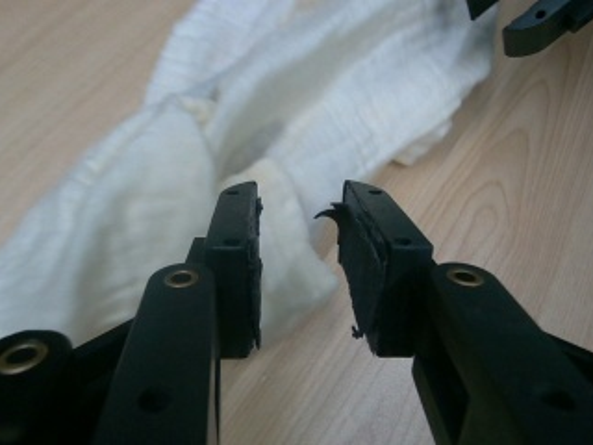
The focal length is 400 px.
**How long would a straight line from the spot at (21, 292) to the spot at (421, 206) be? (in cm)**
15.2 cm

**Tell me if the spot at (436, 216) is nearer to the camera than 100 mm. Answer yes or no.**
No

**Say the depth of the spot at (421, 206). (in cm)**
17.6 cm

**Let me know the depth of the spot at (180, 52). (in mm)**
192 mm

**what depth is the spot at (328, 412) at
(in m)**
0.137 m

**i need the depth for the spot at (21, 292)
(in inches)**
4.5 in

